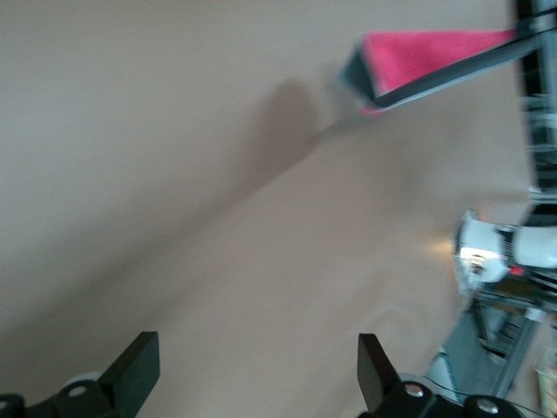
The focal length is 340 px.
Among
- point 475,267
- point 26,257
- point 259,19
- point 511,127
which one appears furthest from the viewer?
point 511,127

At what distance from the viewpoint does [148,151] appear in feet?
1.511

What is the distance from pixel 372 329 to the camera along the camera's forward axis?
0.775 meters

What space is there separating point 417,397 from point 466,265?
1093 mm

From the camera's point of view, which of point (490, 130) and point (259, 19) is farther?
point (490, 130)

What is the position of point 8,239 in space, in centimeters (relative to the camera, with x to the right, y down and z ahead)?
(-30.1, 2.9, 36.8)

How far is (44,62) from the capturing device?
387 mm

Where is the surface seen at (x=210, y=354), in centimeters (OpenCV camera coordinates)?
(-11.0, 22.1, 52.2)

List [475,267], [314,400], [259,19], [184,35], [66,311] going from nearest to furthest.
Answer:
[66,311] → [184,35] → [259,19] → [314,400] → [475,267]

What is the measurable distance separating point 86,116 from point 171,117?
0.107 metres

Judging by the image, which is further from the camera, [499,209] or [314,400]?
[499,209]

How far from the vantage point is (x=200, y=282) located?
51.1 centimetres

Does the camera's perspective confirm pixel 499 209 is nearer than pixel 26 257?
No

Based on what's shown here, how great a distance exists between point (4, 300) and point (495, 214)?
1.379m

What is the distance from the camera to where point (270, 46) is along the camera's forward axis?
0.583 m

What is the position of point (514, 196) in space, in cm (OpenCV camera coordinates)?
(93.7, -6.6, 134.1)

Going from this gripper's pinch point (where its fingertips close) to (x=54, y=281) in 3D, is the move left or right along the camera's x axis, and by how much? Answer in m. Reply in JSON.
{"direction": "left", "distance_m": 0.258}

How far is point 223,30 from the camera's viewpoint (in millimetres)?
527

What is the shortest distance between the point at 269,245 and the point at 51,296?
0.320 meters

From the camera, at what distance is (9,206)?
0.369m

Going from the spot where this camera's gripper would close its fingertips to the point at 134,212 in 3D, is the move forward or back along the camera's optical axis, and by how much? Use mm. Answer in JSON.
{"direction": "forward", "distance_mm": 286}

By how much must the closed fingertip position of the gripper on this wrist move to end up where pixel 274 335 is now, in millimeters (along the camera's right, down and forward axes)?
(-1, 157, 435)

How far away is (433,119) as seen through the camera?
0.928 meters

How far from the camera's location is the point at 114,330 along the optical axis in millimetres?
436

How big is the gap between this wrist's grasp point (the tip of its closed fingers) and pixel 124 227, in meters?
0.343

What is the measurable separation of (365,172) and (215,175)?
0.366 meters

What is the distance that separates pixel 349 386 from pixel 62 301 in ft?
1.934
